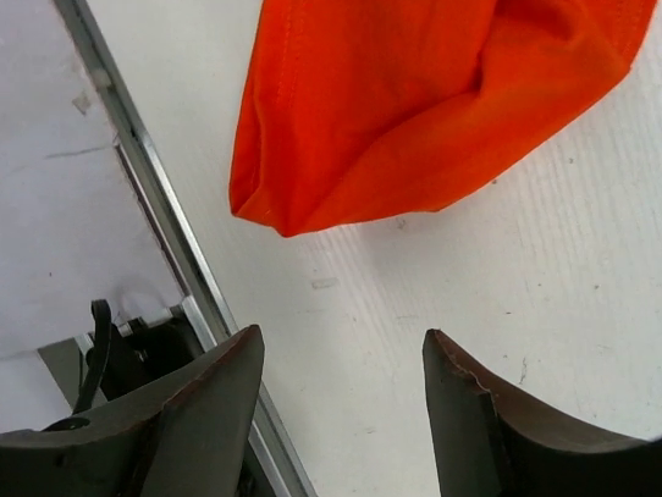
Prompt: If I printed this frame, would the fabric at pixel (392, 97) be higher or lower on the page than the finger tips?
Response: Higher

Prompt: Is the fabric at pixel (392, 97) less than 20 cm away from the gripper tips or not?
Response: Yes

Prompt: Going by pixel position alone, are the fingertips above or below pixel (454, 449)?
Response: Above

